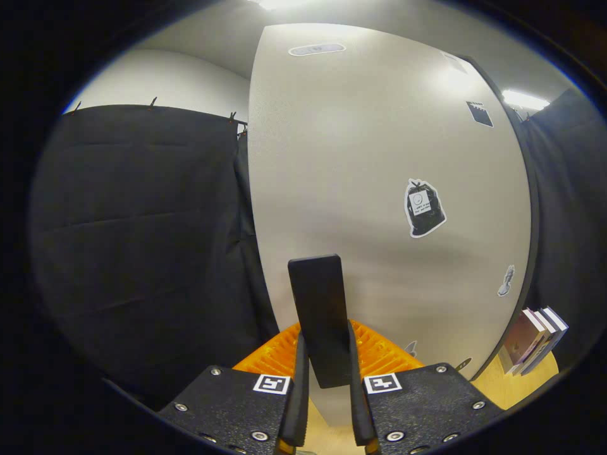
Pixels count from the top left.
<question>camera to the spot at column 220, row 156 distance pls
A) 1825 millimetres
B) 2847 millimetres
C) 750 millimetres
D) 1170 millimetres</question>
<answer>D</answer>
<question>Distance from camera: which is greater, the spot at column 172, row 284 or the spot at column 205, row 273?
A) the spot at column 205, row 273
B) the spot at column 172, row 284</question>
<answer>A</answer>
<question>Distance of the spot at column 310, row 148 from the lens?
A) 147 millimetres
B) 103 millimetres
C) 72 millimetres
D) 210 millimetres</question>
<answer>A</answer>
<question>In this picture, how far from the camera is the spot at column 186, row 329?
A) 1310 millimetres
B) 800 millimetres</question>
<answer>B</answer>
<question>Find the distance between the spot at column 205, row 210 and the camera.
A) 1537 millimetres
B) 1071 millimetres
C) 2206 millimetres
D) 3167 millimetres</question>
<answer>B</answer>
